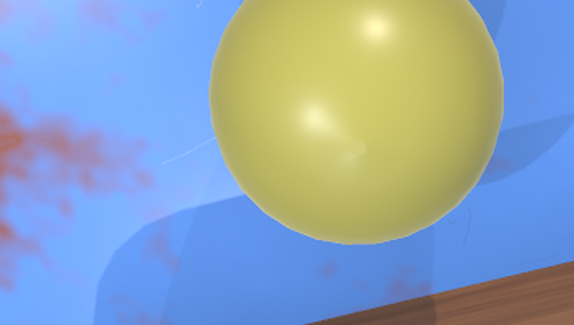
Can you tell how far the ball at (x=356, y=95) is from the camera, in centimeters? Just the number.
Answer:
18.0
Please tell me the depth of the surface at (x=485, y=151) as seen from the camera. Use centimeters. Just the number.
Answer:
19.7
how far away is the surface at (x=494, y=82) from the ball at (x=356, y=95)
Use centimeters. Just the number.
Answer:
3.5
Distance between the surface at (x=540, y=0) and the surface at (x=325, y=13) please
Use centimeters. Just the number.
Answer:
7.8
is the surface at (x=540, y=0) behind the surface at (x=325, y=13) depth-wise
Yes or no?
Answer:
yes
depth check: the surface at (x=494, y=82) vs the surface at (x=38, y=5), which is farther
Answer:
surface at (x=38, y=5)
